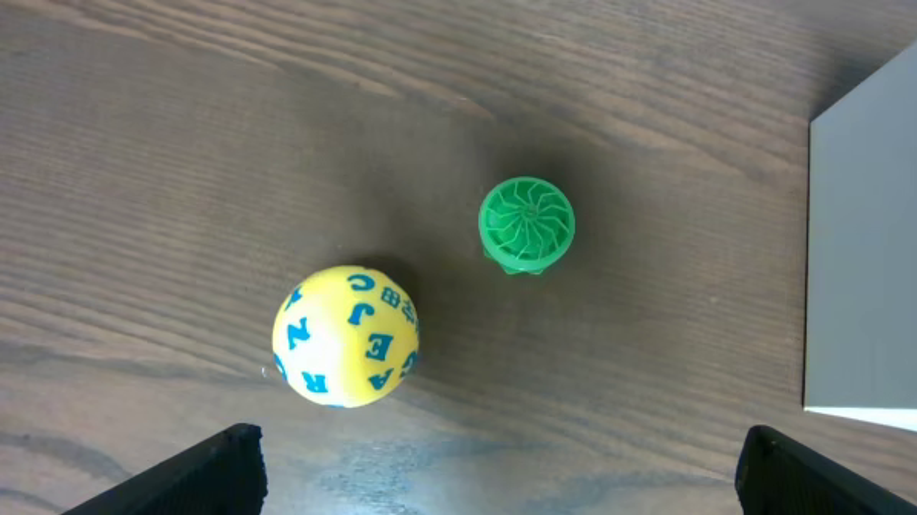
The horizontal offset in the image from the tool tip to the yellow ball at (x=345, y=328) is 6.1 cm left.
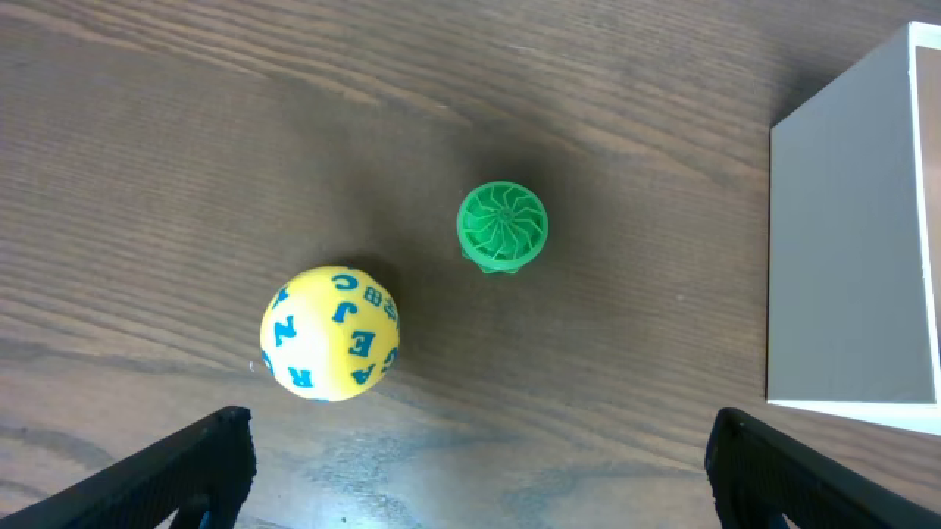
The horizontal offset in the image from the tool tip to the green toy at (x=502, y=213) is 1.6 cm right.
